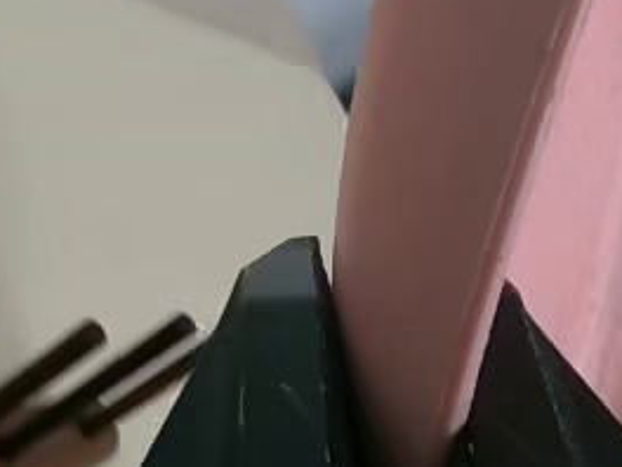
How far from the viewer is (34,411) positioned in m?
0.285

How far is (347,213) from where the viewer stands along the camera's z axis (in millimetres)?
76

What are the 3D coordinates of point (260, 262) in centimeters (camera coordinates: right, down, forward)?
(-0.5, 0.3, 8.3)

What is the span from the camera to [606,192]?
0.211 metres

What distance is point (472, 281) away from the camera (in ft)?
0.209

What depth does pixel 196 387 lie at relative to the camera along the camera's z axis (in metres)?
0.068

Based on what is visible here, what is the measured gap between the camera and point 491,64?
6.4cm

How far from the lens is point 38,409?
285 millimetres

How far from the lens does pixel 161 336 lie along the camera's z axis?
9.95 inches

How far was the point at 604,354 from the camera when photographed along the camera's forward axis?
0.210 metres

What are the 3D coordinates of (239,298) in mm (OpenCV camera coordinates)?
(-6, 5, 77)
